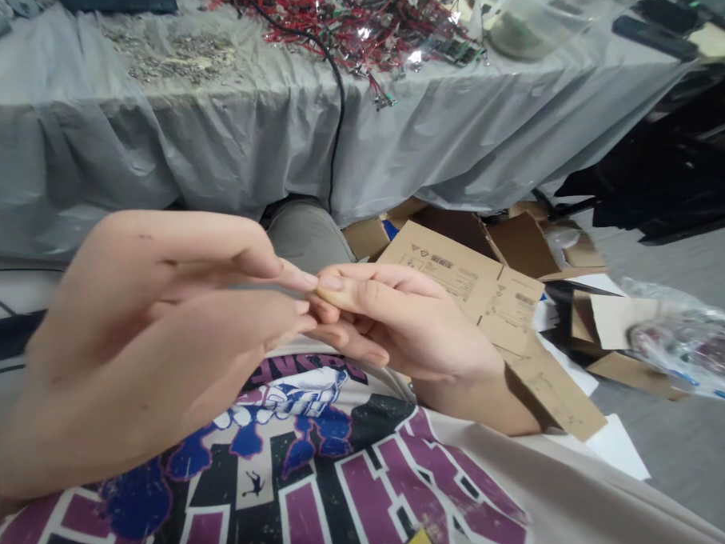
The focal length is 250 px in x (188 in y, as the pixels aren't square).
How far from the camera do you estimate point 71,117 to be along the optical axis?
0.178 metres

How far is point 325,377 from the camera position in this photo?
255 mm

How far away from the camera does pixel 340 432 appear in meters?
0.193

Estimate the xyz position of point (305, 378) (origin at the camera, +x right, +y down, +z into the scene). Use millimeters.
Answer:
(-56, 135, 243)

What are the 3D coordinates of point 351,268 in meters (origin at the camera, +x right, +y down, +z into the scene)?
(-0.007, -0.003, 0.156)

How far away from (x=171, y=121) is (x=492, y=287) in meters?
0.932

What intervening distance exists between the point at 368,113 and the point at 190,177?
292 mm

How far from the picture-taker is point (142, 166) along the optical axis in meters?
0.278

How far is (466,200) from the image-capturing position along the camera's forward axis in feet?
3.006

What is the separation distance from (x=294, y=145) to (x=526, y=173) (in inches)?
27.31

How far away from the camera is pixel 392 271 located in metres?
0.159

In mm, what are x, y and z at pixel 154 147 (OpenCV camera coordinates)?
(-274, -220, 278)

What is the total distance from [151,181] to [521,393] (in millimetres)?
1031

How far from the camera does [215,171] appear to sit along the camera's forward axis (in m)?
0.348

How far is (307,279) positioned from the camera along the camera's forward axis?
115 mm

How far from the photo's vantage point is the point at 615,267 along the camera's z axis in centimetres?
167.2

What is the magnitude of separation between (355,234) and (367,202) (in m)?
0.203
